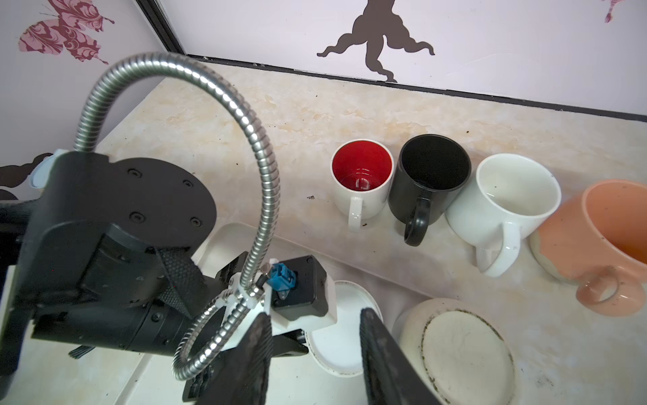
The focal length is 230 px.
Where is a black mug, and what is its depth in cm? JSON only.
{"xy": [434, 165], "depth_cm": 31.3}
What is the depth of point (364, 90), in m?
0.497
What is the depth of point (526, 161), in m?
0.266
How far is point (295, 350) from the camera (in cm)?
21.4
